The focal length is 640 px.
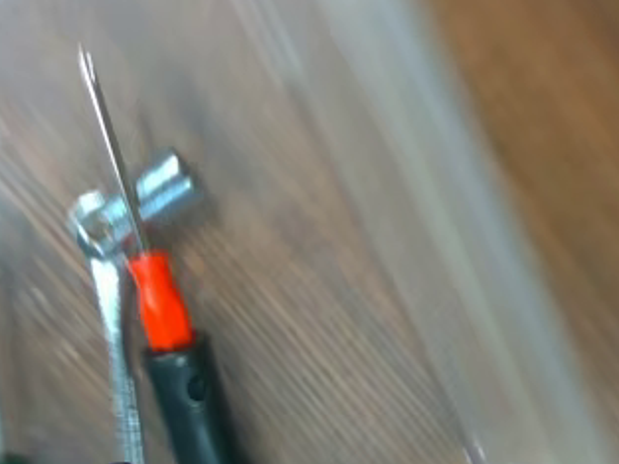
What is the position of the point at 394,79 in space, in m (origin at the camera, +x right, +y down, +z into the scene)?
(0.023, -0.041, 0.174)

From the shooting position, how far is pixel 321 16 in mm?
171

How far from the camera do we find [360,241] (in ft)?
0.588

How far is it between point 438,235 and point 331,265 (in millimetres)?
31

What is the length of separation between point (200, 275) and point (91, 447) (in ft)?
0.199

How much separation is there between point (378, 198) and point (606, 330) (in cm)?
7.9

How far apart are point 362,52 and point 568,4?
0.057 metres

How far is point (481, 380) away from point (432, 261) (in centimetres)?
3.9

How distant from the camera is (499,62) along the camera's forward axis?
17.5 cm

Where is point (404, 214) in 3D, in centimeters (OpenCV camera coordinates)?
(2.7, -0.5, 17.9)

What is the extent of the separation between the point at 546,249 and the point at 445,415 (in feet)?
0.186

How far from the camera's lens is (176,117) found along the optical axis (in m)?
0.174

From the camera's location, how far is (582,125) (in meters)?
0.177

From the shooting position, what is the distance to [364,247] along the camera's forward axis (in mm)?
179

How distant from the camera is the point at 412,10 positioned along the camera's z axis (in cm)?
17.2

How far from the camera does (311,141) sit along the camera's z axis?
0.175 meters

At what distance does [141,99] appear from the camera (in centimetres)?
17.3

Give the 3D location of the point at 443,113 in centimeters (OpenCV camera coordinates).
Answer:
(3.7, -3.2, 17.6)
